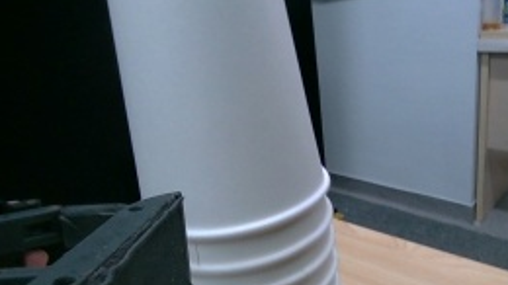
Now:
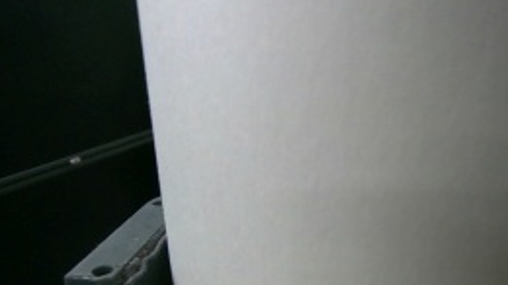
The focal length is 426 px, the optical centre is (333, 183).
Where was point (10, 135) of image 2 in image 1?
out of view
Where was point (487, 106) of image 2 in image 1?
out of view
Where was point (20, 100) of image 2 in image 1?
out of view
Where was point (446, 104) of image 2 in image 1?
out of view
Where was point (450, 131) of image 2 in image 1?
out of view
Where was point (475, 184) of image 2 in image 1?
out of view
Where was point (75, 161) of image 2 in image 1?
out of view
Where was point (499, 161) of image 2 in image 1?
out of view
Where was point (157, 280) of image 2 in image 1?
on the gripper
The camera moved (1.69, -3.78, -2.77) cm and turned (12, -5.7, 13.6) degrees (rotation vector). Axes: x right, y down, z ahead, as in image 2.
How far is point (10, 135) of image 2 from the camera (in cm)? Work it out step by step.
In image 1: out of view, so can't triangulate
Depth ≈ 111.9 cm
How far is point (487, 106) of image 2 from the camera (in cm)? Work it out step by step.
In image 1: out of view, so can't triangulate
Depth ≈ 5.1 cm
